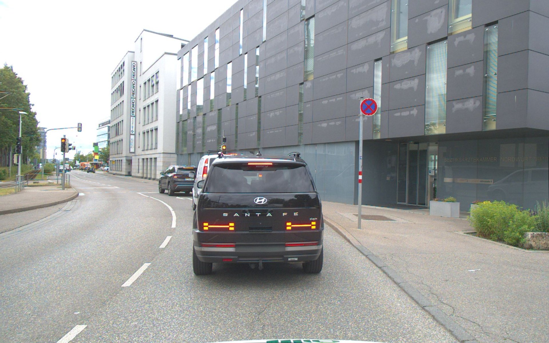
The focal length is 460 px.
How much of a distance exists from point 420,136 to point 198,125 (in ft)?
91.7

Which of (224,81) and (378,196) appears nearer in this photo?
(378,196)

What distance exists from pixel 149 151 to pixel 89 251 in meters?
55.0

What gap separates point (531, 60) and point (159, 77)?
1963 inches

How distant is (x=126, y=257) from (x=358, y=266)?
4.08m

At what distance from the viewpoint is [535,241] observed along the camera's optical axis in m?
9.55

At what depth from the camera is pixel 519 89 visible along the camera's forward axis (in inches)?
532

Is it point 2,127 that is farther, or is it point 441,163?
point 2,127

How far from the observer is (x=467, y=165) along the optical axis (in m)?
18.8

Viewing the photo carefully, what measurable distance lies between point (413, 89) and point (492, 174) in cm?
446

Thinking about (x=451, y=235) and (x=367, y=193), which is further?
(x=367, y=193)

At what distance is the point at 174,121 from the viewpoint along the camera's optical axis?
55.4 m

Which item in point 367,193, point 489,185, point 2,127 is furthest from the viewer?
point 2,127

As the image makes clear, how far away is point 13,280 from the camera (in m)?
6.54

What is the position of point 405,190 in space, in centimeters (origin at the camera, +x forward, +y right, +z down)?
(2200, 605, 98)

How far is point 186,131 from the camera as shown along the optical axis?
151 feet

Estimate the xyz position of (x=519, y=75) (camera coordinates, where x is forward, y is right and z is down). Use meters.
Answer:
(13.49, 7.04, -2.61)

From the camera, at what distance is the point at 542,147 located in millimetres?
16301

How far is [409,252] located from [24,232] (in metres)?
9.68

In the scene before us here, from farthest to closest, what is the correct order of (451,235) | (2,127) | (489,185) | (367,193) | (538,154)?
1. (2,127)
2. (367,193)
3. (489,185)
4. (538,154)
5. (451,235)

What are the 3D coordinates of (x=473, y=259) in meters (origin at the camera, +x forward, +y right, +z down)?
(7.87, 3.31, 1.47)

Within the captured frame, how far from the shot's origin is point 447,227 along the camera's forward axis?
12.1 m

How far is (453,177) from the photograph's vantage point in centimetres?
1944
